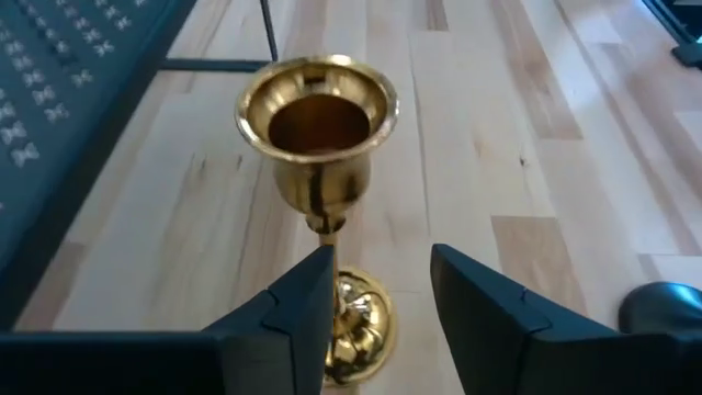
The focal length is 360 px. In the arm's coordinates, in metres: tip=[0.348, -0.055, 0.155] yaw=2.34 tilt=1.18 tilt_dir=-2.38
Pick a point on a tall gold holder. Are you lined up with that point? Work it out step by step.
Tall gold holder: pixel (318, 105)
Going straight down, the gripper lands at: (386, 263)
Error right in the image: about -0.019 m
Error up in the image: about 0.012 m
Image right, in the arm's axes = (cos(yaw), sin(yaw)) = (cos(2.34), sin(2.34)) = (-0.696, 0.718)
Image up, in the arm's axes = (-sin(yaw), cos(yaw)) = (-0.718, -0.696)
Move = error right * image right + error up * image up = -0.019 * (-0.696, 0.718) + 0.012 * (-0.718, -0.696) = (0.005, -0.022) m
Goal = tip + move = (0.348, -0.055) + (0.005, -0.022) = (0.353, -0.077) m
Length of the move = sqrt(0.005^2 + (-0.022)^2) = 0.023 m
Lined up (within 0.02 m)? 0.023 >= 0.02, so no
